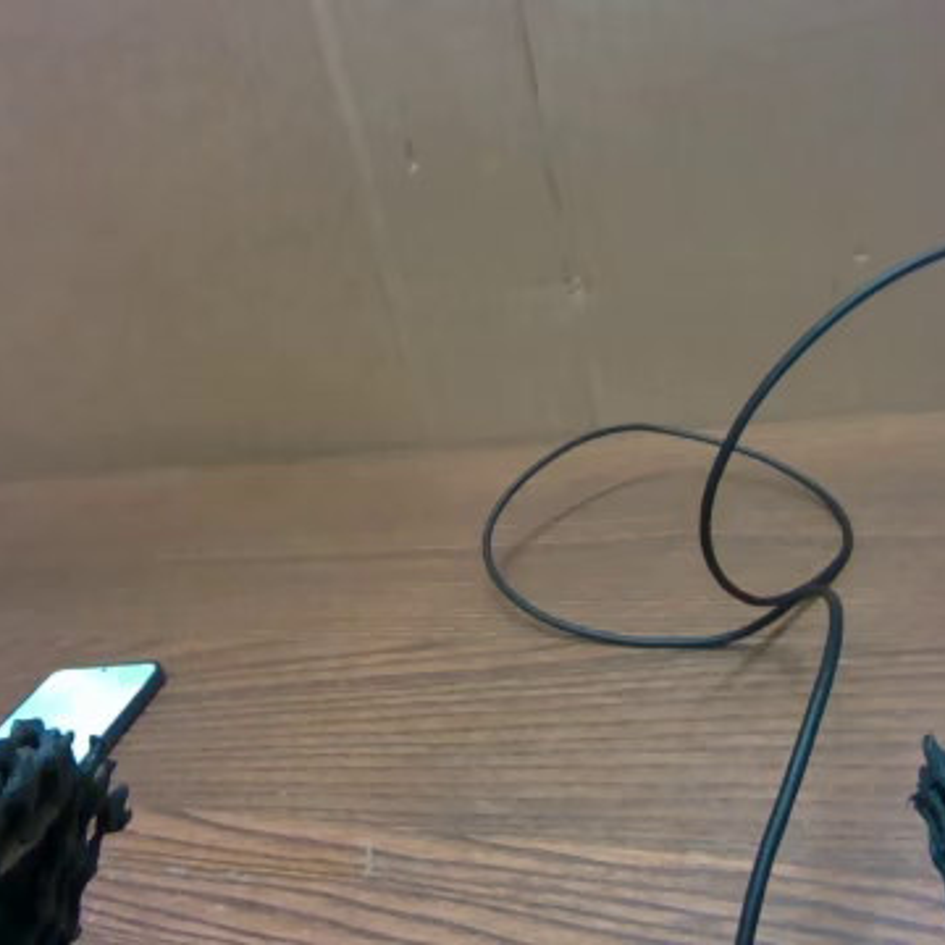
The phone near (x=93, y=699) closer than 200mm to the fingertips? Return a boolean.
false
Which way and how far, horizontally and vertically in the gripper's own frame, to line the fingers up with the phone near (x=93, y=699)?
left 234mm and down 227mm
